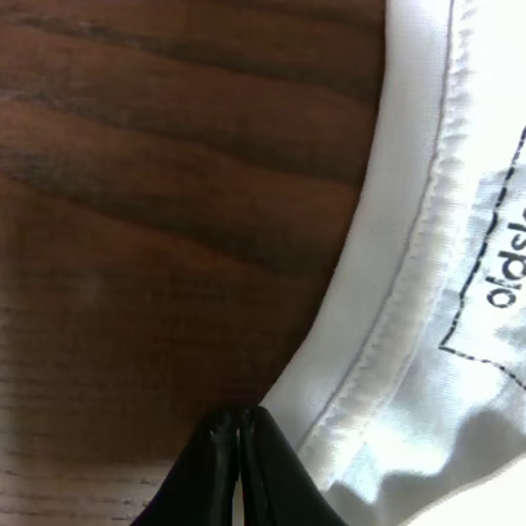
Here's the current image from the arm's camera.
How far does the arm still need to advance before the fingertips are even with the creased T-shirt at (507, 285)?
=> 11 mm
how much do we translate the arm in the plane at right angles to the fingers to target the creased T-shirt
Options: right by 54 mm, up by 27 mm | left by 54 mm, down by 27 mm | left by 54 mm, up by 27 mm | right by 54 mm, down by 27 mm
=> right by 54 mm, up by 27 mm
